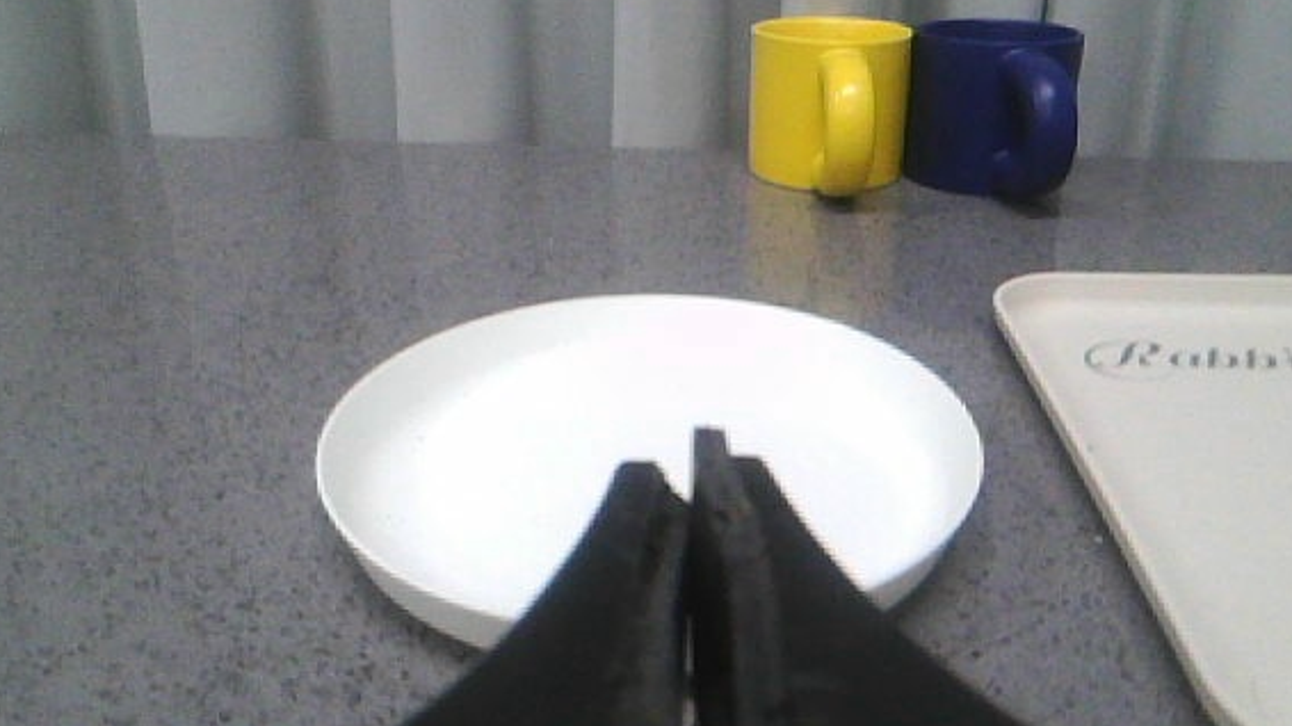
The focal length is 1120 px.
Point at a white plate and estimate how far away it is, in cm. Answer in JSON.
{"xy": [640, 432], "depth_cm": 35.6}
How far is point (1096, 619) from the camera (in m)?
0.269
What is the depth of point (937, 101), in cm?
59.3
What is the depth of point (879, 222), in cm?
55.6
